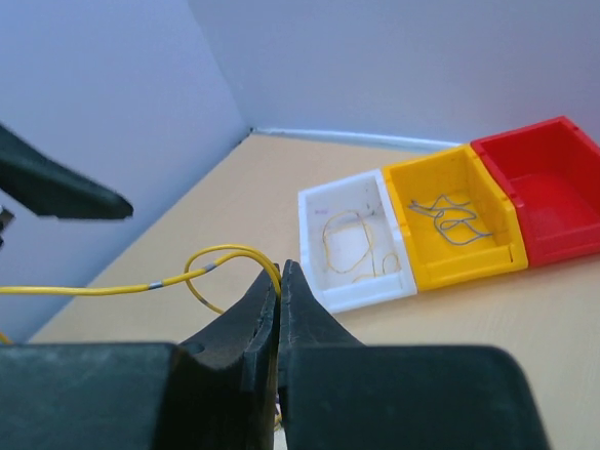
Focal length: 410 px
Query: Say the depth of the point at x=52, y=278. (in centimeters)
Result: ~72.2 centimeters.
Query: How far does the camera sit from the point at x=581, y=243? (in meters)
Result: ~0.418 meters.
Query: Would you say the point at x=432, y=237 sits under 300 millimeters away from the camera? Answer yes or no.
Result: No.
